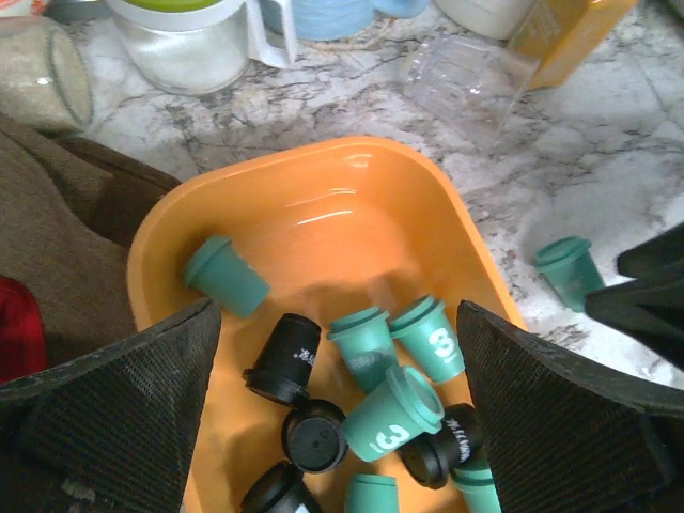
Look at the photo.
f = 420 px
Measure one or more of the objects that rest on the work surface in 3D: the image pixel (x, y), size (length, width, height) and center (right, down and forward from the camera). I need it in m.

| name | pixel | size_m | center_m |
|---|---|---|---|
| clear plastic cup | [472, 86] | [0.089, 0.085, 0.024] | [0.096, -0.137, 0.314] |

